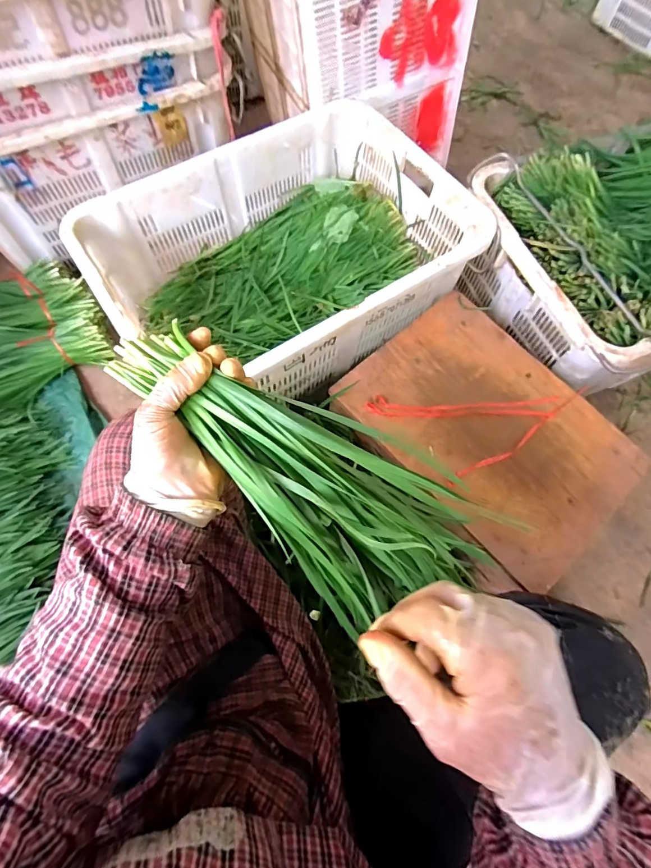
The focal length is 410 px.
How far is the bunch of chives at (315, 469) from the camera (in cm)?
32.6
